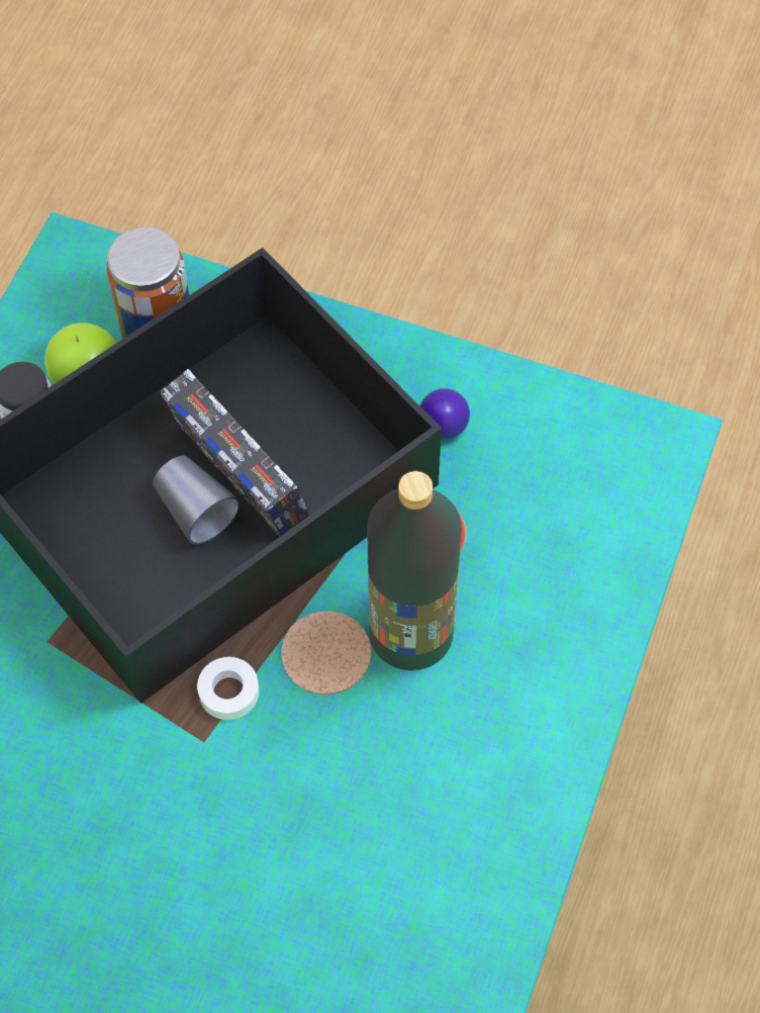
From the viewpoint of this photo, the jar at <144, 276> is 1.87 metres away.
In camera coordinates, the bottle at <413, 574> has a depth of 1.62 metres.
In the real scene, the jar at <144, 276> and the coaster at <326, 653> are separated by 0.44 metres, point to point.
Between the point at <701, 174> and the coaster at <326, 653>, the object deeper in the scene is the point at <701, 174>.
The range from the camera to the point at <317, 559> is 1.85 metres.
